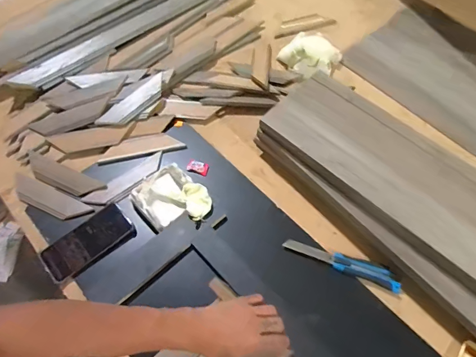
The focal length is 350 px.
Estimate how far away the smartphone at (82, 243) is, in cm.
66.5
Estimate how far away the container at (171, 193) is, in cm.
69.4
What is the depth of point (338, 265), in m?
0.659
